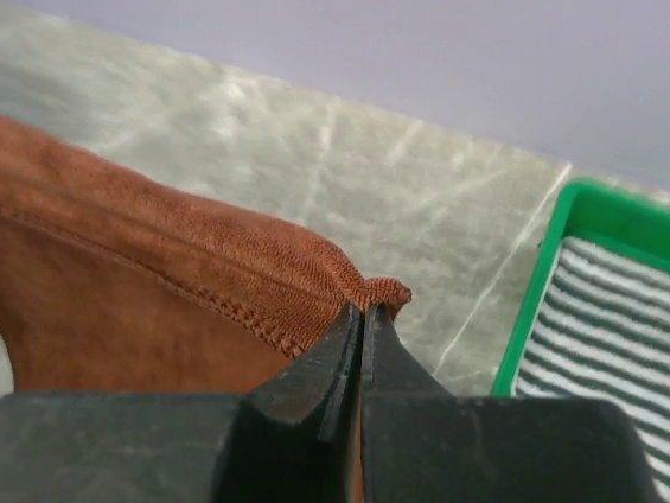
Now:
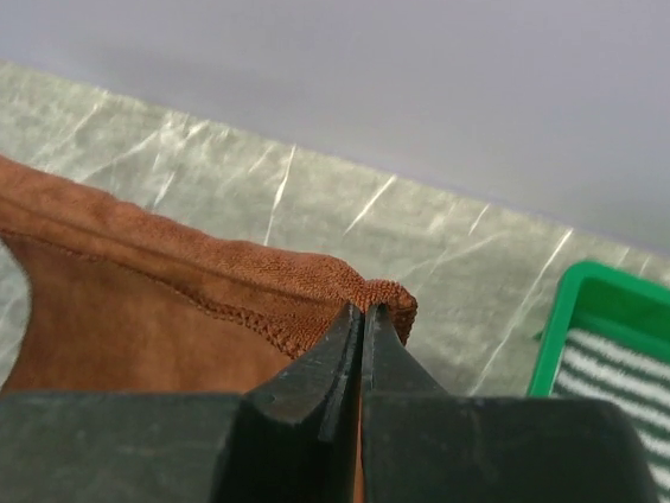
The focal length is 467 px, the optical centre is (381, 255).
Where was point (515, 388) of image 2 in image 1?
[521, 289]
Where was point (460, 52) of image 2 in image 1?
[481, 3]
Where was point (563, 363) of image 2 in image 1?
[559, 262]
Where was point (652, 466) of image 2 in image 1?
[632, 342]
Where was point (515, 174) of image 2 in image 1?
[523, 113]
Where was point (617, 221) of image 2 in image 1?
[608, 153]
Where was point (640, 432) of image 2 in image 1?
[623, 316]
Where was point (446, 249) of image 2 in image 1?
[466, 179]
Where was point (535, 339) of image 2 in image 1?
[537, 248]
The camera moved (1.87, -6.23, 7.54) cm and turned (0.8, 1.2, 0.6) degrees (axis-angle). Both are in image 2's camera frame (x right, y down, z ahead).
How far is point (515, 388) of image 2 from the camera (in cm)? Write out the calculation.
Same point in image 1: (521, 289)
Lens distortion: small
Corrected for the turn = (521, 289) rotated by (-0.8, -1.2, -0.6) degrees = (511, 294)
Shift in y = 294 - 388 = -94 px
Pixels from centre = 294 - 255 = 39 px
Depth = (focal length * move down - pixels from centre * move ahead) / shift = (467 * (-6.23) - 39 * 7.54) / (-94) = (-2909.41 - 294.06) / (-94) = -3203.47 / (-94) = 34.1 cm
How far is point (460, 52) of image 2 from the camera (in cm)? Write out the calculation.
Same point in image 1: (481, 3)
Lens distortion: small
Corrected for the turn = (481, 3) rotated by (-0.8, -1.2, -0.6) degrees = (468, 11)
Shift in y = 11 - 52 = -41 px
Pixels from centre = 11 - 255 = -244 px
Depth = (focal length * move down - pixels from centre * move ahead) / shift = (467 * (-6.23) - (-244) * 7.54) / (-41) = (-2909.41 - (-1839.76)) / (-41) = -1069.65 / (-41) = 26.1 cm
